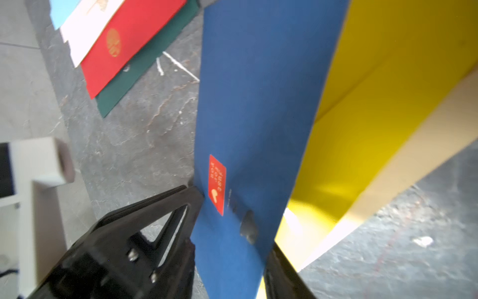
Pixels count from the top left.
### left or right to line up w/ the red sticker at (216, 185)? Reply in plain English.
Should be left.

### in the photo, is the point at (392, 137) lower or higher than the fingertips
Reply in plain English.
The point at (392, 137) is higher in the photo.

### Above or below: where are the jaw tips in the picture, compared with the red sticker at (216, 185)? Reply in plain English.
In the picture, the jaw tips are below the red sticker at (216, 185).

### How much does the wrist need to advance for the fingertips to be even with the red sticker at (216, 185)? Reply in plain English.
5.9 cm in the pointing direction.

